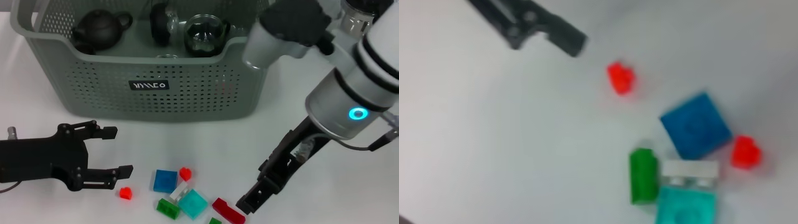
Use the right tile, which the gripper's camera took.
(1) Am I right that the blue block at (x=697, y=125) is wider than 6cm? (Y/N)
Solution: N
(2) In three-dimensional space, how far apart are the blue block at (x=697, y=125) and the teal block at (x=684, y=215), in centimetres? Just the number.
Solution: 5.4
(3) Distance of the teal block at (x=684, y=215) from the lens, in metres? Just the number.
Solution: 0.283
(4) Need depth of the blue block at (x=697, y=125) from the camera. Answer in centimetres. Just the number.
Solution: 29.6
